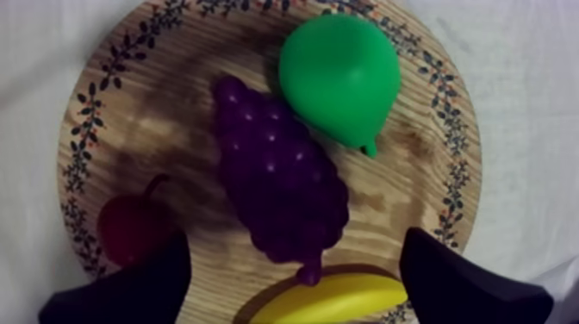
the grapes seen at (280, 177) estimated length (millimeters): 118
